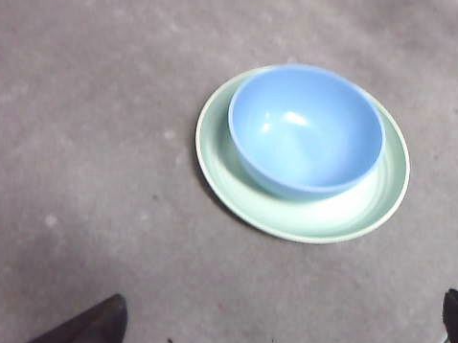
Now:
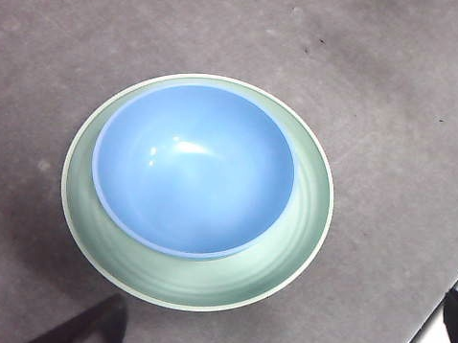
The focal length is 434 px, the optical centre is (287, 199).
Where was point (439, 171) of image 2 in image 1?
[437, 206]
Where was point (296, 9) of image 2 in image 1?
[290, 58]
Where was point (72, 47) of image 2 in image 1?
[78, 105]
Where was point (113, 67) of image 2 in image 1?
[117, 122]
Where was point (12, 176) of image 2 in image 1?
[22, 232]
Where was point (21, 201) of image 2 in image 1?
[30, 256]
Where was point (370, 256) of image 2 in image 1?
[373, 295]
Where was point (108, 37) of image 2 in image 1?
[113, 95]
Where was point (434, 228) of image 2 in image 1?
[435, 264]
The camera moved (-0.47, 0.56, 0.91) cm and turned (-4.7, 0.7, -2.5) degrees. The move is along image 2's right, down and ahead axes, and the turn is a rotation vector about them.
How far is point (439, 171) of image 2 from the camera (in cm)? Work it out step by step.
In image 1: (437, 206)
Lens distortion: small
With the camera's turn undone = (437, 206) rotated by (4.7, -0.7, 2.5) degrees = (432, 177)
Parallax in x = 432 - 439 = -7 px, too small to triangulate
Estimated depth ≈ 41.6 cm
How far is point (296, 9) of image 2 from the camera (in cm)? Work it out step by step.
In image 1: (290, 58)
Lens distortion: small
With the camera's turn undone = (290, 58) rotated by (4.7, -0.7, 2.5) degrees = (292, 18)
Parallax in y = 18 - 9 = 9 px, too small to triangulate
Estimated depth ≈ 46.7 cm
